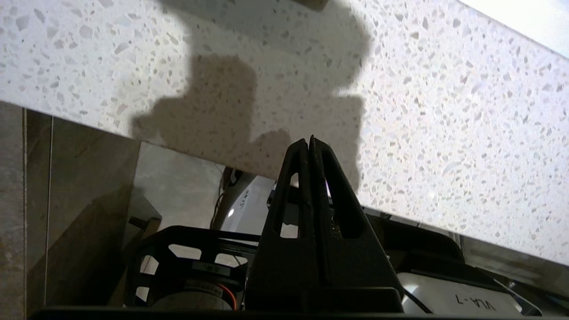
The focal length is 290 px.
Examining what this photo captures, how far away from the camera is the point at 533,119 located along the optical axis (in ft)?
0.583

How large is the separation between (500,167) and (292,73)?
0.155m

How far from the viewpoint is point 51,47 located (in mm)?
137

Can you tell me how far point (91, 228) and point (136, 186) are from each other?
367 mm

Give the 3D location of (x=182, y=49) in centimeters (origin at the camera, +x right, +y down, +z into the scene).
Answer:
(-5.1, -5.6, 14.3)

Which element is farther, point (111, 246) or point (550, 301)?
point (111, 246)

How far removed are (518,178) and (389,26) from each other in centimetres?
14.4

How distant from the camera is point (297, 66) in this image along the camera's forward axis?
15.2 cm

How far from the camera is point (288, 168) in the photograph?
0.386ft

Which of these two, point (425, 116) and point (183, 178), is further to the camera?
point (183, 178)

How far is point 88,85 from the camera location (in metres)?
0.147

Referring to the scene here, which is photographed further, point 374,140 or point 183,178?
point 183,178

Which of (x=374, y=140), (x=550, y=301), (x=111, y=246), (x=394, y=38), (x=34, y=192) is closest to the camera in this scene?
(x=394, y=38)

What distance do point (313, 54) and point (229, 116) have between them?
0.056 metres

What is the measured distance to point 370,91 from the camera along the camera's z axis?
16.2cm

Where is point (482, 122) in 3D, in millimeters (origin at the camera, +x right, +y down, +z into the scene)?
(121, -25, 176)

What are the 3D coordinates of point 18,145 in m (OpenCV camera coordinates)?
(-0.408, -0.026, 0.440)

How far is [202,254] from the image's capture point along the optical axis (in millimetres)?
308

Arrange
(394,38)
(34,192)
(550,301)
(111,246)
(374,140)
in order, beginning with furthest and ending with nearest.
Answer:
(111,246) → (34,192) → (550,301) → (374,140) → (394,38)

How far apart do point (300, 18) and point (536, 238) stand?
0.248 metres

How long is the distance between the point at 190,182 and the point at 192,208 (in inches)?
5.22

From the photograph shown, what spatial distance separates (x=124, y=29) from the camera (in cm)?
13.7

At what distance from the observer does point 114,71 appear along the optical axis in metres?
0.145
